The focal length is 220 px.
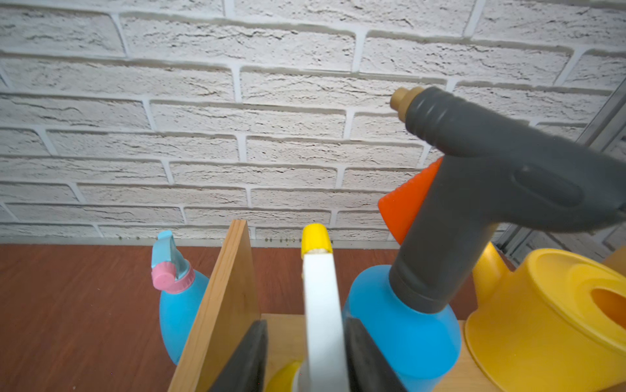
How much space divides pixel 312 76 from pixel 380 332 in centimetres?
30.1

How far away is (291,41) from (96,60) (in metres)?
0.259

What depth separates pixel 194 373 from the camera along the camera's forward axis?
0.353ft

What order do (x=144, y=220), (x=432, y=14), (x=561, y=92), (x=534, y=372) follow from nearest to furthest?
(x=534, y=372)
(x=432, y=14)
(x=561, y=92)
(x=144, y=220)

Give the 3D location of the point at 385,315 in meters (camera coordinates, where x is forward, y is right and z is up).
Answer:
(0.167, 0.059, -0.080)

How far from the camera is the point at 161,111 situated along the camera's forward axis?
13.07 inches

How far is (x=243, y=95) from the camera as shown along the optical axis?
0.323 metres

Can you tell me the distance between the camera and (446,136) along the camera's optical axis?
0.117m

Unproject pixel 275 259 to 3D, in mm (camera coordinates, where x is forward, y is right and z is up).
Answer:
(431, -64, -106)

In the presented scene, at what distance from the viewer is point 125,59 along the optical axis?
0.961 ft

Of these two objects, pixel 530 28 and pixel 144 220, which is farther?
pixel 144 220

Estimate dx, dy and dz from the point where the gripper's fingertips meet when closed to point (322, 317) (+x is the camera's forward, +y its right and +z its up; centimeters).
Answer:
(-1.2, 0.6, 0.9)

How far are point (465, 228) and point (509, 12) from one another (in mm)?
332

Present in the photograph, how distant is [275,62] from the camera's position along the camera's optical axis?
0.301 metres

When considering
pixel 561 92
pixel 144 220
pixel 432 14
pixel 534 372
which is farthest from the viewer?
pixel 144 220

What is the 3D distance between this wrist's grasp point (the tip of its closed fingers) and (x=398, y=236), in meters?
0.103

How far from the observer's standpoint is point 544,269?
0.202 meters

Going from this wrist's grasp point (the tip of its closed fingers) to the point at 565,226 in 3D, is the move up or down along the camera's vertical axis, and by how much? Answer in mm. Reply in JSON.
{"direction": "up", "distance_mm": 42}

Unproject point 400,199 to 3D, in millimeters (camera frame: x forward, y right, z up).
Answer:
(159, 67, 2)

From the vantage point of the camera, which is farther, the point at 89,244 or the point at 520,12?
the point at 89,244

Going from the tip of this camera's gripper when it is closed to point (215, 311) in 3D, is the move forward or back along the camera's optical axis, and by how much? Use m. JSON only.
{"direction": "forward", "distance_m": 0.035}

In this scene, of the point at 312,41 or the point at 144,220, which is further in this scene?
the point at 144,220

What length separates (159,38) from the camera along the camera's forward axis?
0.921 ft

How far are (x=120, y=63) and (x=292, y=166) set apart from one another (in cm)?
27.0

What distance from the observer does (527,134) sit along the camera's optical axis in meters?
0.097

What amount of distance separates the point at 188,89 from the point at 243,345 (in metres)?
0.345

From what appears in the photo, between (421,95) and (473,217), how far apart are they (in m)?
0.069
